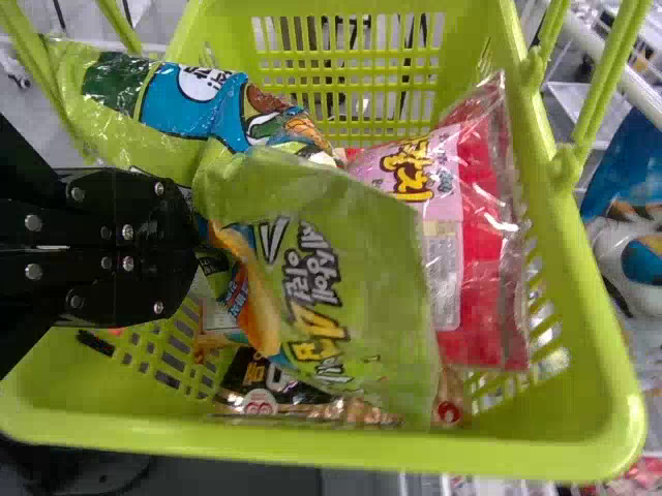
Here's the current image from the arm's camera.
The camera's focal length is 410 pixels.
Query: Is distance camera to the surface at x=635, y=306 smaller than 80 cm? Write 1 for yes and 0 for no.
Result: 1
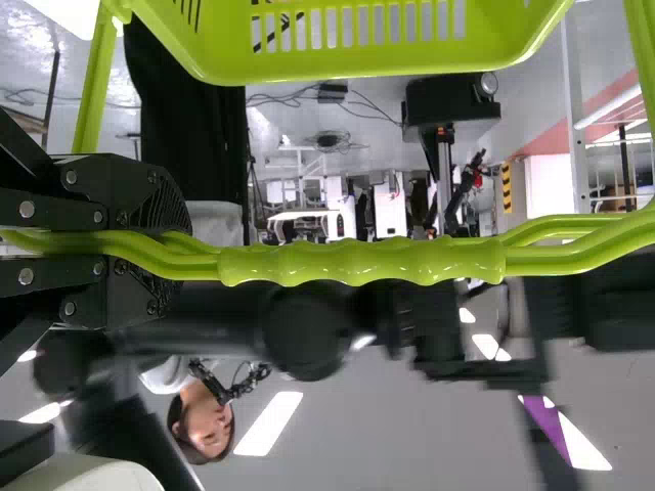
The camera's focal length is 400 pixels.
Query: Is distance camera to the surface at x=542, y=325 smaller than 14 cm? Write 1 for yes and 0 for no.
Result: 0
